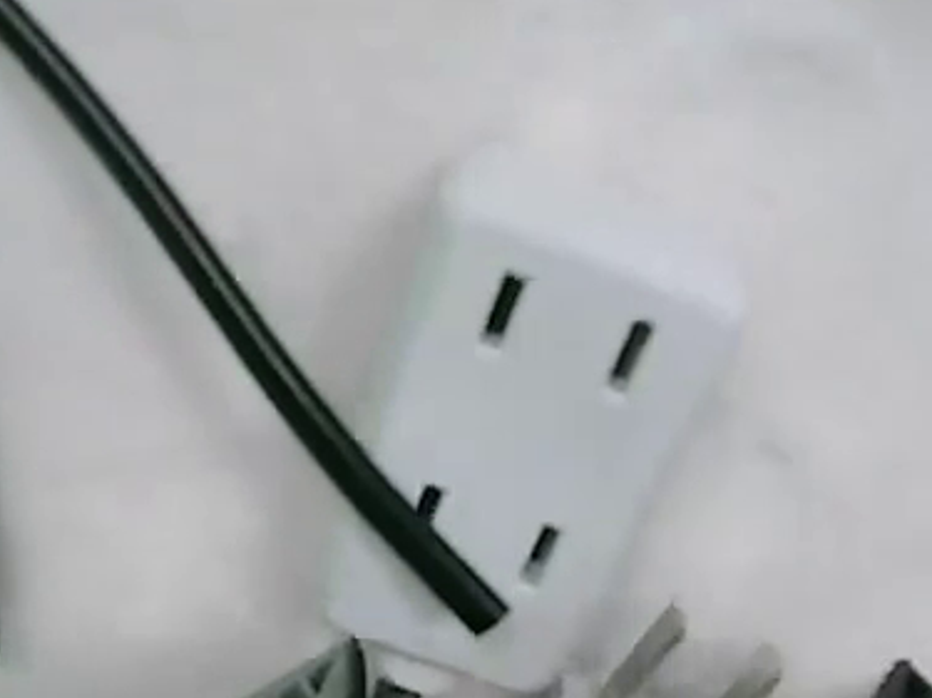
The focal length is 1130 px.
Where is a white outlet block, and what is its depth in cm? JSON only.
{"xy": [565, 344], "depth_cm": 11.3}
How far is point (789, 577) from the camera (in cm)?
13.0
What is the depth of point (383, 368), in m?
0.119
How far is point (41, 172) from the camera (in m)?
0.114
